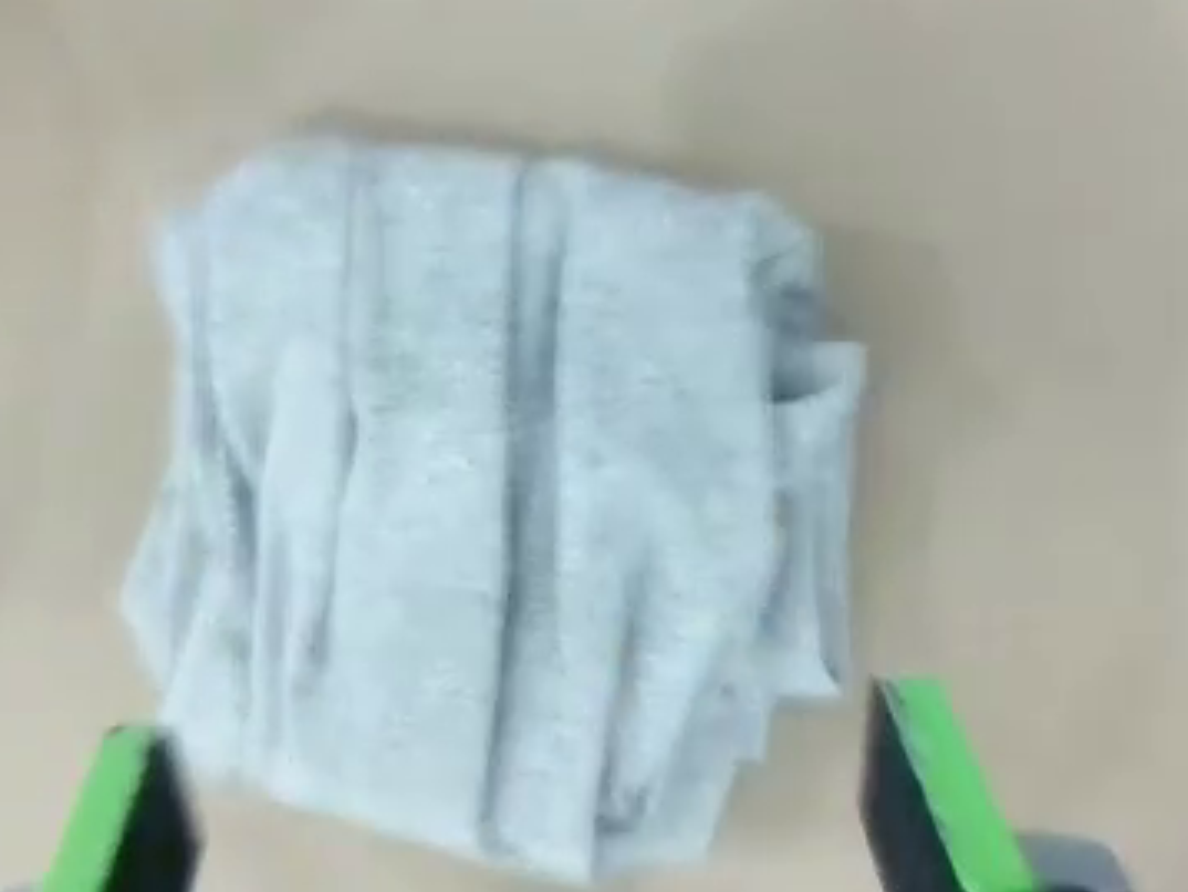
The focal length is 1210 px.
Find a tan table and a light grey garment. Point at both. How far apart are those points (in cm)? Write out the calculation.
Tan table: at (1113, 333), depth ≈ 27.9 cm
Light grey garment: at (499, 505), depth ≈ 26.4 cm
Gap across the image ≈ 15.5 cm
Depth gap = 27.9 - 26.4 = 1.5 cm
Distance = √(gap across the image² + depth gap²) = √(15.5² + 1.5²) = 15.6 cm
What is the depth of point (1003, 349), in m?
0.286
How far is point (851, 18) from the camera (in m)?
0.273
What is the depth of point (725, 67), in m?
0.282
